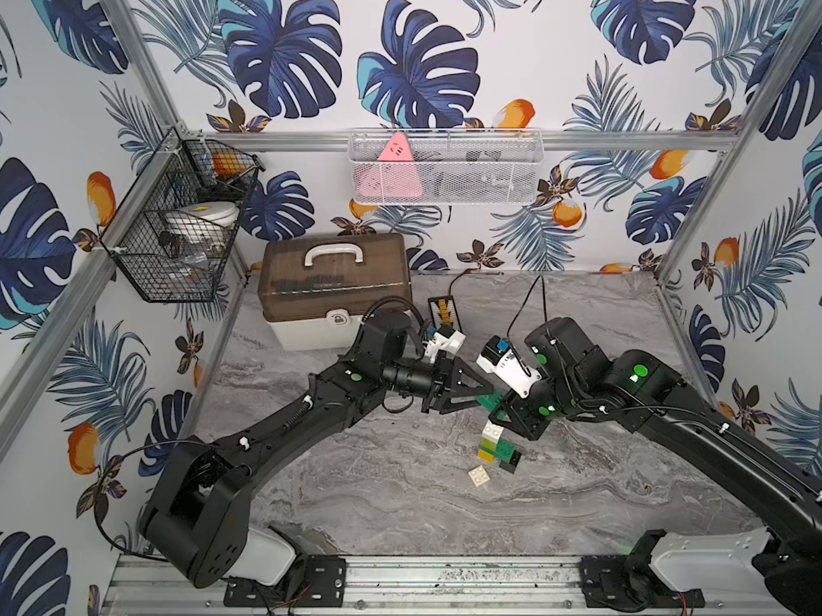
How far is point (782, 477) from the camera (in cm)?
42.4
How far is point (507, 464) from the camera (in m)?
0.86
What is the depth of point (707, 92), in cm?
88.5
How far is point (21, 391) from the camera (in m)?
0.55
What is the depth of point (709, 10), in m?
0.78
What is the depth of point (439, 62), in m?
0.84
